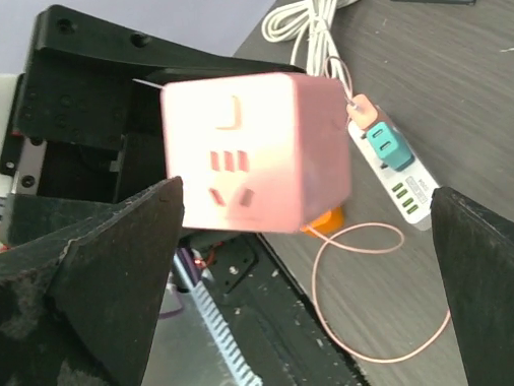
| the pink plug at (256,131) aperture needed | 3 inches. |
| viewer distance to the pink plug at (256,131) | 6 inches. |
